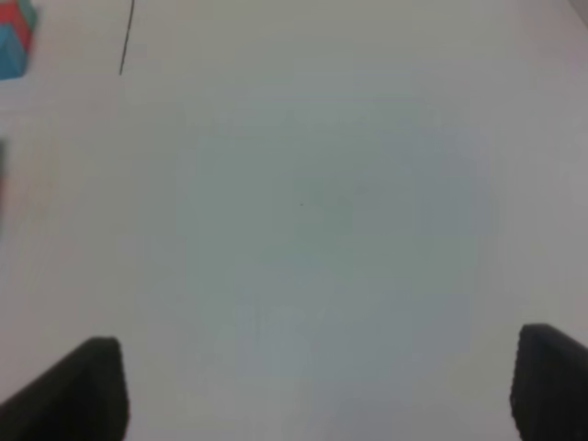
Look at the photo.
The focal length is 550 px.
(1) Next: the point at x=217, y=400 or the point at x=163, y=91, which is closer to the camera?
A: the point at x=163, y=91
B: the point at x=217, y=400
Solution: B
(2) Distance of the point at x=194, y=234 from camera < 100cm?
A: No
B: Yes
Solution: B
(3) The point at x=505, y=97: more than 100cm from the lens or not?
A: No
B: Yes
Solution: A
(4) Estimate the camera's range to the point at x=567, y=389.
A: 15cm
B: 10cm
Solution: B
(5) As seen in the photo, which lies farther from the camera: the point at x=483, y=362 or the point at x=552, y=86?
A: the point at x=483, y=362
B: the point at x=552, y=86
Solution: B
